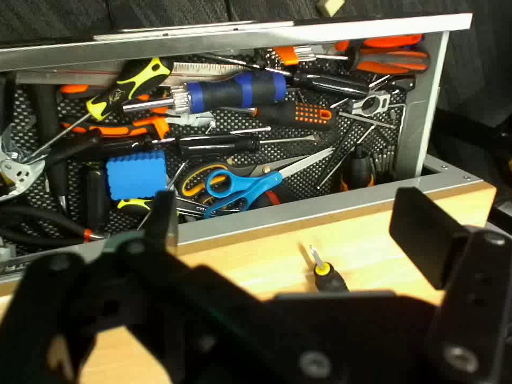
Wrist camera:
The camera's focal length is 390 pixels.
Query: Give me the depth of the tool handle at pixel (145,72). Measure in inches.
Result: 15.7 in.
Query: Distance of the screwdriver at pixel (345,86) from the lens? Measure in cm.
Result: 49.4 cm.
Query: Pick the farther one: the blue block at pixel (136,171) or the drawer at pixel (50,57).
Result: The blue block.
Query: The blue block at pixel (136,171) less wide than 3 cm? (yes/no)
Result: No.
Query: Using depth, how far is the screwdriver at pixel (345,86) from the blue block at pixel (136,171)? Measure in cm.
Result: 28.1 cm.
